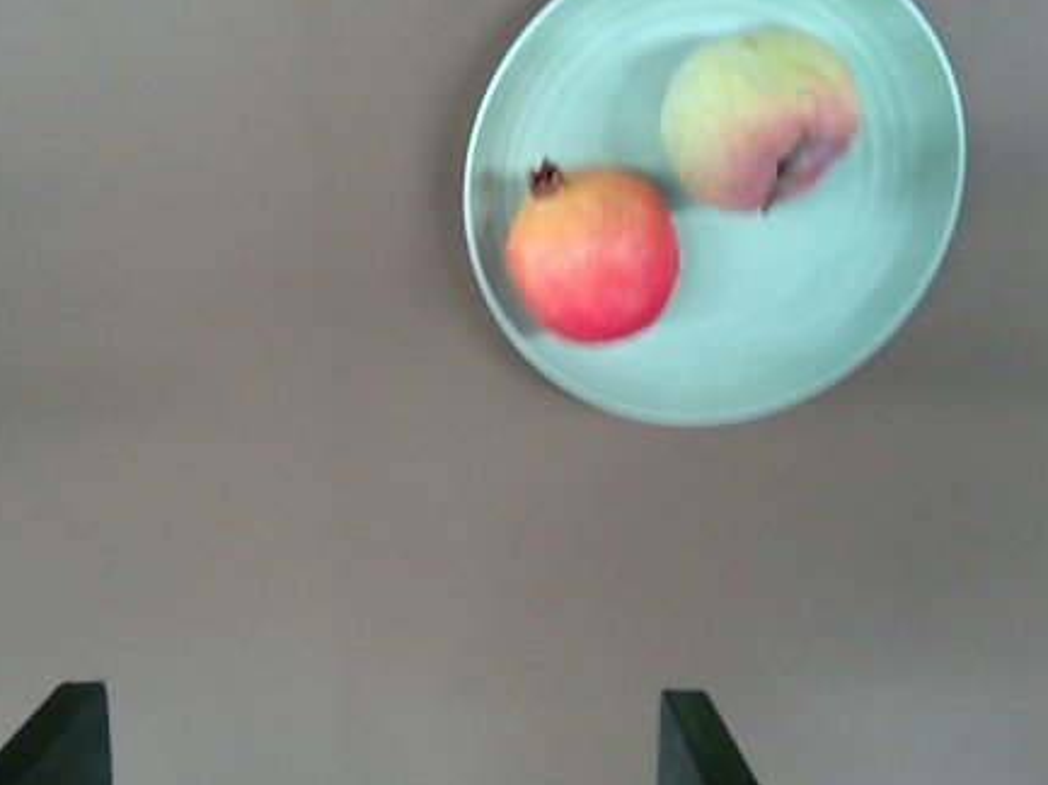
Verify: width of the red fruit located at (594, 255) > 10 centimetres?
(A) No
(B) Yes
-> A
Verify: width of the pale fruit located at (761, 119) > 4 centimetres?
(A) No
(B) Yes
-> B
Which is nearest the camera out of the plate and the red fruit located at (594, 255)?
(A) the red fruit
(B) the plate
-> A
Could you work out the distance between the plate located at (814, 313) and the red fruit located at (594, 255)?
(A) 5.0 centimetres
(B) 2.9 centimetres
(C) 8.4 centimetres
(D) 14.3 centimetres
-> D
